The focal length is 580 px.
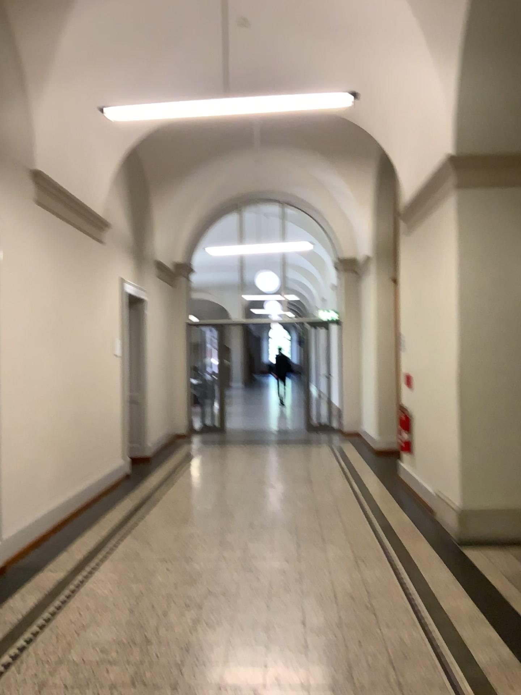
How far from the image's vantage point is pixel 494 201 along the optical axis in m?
4.66

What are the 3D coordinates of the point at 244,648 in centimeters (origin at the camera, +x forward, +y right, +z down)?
(292, -9, 152)

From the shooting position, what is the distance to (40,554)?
427 centimetres

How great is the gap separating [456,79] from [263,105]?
203cm

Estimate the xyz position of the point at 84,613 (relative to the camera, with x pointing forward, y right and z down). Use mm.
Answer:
(3357, -1024, 1545)

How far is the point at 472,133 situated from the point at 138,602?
4.16 meters

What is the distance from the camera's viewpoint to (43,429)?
4828 mm

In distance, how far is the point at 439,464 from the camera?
4.99 meters

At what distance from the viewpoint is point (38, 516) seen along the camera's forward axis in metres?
4.59

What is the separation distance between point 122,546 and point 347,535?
1.79 metres

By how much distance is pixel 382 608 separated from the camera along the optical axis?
3.38m

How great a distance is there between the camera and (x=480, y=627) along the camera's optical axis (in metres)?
3.12

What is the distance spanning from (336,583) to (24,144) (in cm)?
406

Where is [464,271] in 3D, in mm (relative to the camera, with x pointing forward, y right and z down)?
(4586, 1595, -583)

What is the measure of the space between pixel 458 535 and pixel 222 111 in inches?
140

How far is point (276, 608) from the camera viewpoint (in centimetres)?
340

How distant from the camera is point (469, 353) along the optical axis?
15.1 feet
